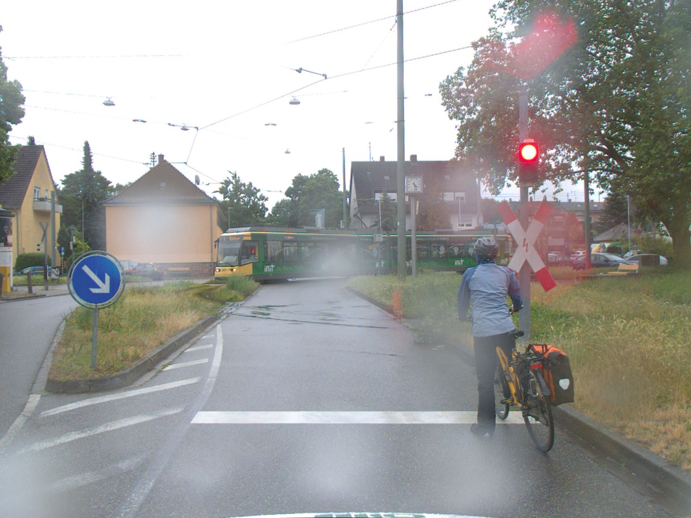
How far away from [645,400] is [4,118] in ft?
96.3

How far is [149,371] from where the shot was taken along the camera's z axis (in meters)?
8.89

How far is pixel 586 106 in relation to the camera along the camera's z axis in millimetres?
35412

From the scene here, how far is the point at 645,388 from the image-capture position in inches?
268

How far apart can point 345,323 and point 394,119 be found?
1274 cm

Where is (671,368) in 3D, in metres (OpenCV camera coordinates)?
(3.20, 1.02, 6.90)

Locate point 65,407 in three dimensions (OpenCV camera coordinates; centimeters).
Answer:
(-332, 168, 821)

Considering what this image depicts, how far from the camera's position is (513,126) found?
33896mm

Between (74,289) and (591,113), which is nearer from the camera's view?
(74,289)

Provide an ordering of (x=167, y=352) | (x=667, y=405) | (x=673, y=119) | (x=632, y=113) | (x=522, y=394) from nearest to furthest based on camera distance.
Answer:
(x=522, y=394)
(x=667, y=405)
(x=167, y=352)
(x=673, y=119)
(x=632, y=113)

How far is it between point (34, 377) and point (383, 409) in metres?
4.34

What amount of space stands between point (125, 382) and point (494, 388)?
4.58 meters

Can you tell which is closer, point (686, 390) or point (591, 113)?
point (686, 390)

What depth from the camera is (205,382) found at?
8.62 m

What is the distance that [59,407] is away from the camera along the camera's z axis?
8132 millimetres

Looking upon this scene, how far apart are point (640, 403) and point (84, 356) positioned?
6.41m

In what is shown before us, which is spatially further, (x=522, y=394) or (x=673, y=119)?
(x=673, y=119)

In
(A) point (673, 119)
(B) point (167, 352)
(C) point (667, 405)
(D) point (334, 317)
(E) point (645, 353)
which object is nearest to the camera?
(C) point (667, 405)

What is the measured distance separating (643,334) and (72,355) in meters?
7.69

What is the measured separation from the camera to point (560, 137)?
3719cm

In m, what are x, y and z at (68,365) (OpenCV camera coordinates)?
(-3.45, 1.26, 8.62)

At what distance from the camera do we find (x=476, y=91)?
975 centimetres

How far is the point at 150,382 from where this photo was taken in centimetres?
849
